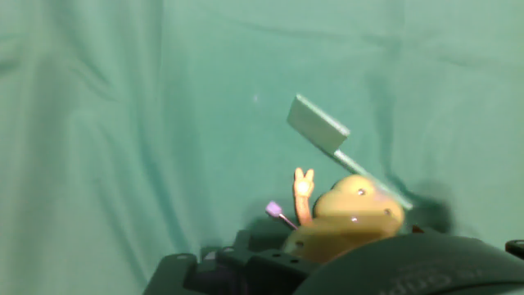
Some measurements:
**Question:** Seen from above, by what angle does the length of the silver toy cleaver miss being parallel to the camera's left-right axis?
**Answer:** 40°.

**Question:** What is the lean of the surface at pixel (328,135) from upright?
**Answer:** 43°.

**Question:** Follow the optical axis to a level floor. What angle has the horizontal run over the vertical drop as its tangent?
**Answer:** 3°.

